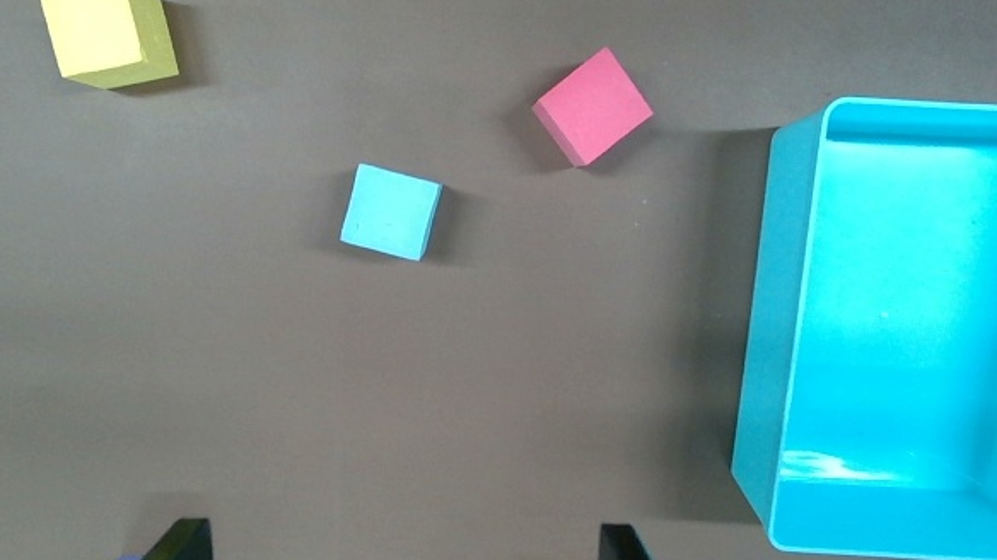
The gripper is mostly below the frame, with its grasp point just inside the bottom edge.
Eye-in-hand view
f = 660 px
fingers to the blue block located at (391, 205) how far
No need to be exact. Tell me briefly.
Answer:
Approximately 35 cm.
